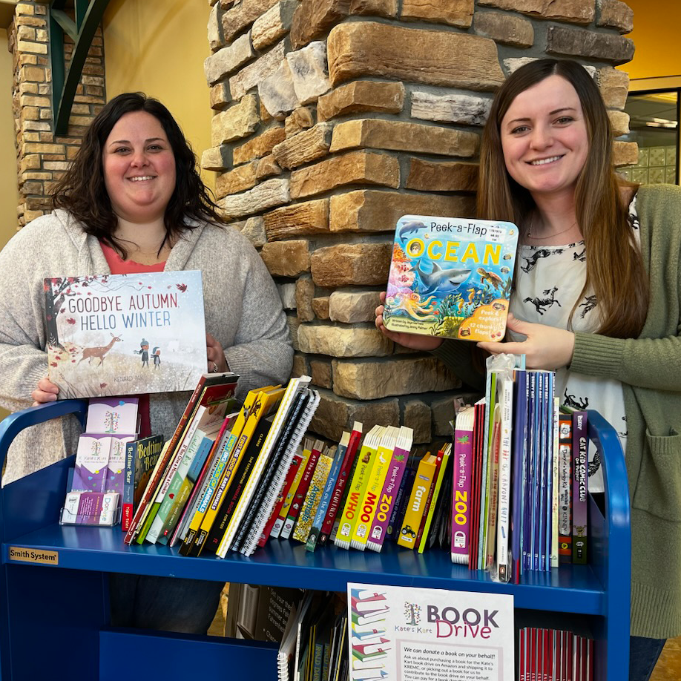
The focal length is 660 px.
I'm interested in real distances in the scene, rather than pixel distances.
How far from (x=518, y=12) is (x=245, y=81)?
855mm

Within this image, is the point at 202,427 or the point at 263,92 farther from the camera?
the point at 263,92

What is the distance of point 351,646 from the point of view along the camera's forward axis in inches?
44.1

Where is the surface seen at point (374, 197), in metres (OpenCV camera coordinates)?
(0.08, -0.33, 1.53)

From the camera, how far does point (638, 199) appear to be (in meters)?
1.39

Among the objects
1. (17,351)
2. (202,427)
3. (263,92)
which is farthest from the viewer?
(263,92)

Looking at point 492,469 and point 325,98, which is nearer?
point 492,469

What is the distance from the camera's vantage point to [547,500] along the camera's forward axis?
110cm

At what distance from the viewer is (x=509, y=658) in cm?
107

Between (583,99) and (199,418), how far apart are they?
102cm

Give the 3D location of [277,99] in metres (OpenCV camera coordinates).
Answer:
(-0.18, -0.68, 1.87)

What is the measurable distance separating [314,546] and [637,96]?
3.77 metres

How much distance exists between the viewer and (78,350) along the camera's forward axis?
147 centimetres

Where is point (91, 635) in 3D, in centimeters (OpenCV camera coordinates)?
(-61, 72, 163)

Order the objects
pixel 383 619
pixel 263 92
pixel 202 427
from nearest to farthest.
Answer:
1. pixel 383 619
2. pixel 202 427
3. pixel 263 92

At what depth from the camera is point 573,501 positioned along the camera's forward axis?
1148mm

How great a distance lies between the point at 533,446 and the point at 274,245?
1085 mm

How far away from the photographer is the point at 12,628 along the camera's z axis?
1329 mm

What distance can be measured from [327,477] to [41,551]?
22.2 inches

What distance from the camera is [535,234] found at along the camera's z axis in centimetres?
150

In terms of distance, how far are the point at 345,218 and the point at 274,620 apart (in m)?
1.10

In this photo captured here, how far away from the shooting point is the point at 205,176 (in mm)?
3328

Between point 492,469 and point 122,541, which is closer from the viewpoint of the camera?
point 492,469
